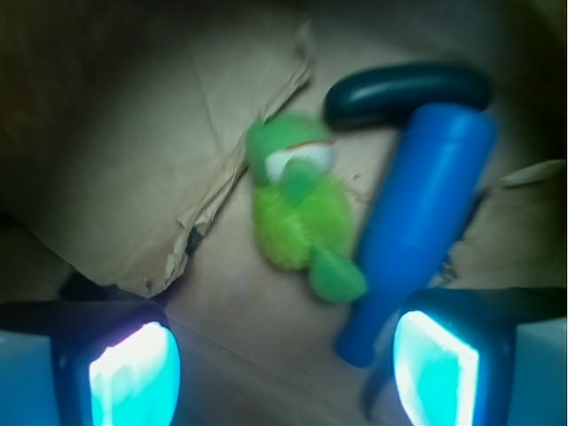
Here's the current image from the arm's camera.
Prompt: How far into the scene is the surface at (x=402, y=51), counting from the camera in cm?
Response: 13.2 cm.

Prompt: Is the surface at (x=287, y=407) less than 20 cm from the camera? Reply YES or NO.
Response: YES.

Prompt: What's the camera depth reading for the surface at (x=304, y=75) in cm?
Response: 12.9 cm.

